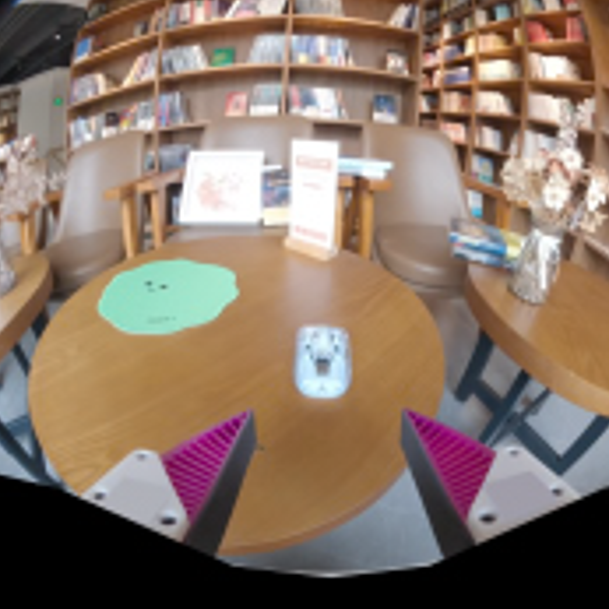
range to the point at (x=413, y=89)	165.5 centimeters
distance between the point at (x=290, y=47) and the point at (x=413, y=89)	89.6 centimeters
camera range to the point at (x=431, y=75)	314.0 centimeters
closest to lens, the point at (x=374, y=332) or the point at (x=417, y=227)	The point at (x=374, y=332)
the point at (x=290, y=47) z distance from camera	144.5 centimeters
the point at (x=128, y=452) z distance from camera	22.6 centimeters
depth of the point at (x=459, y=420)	83.3 centimeters
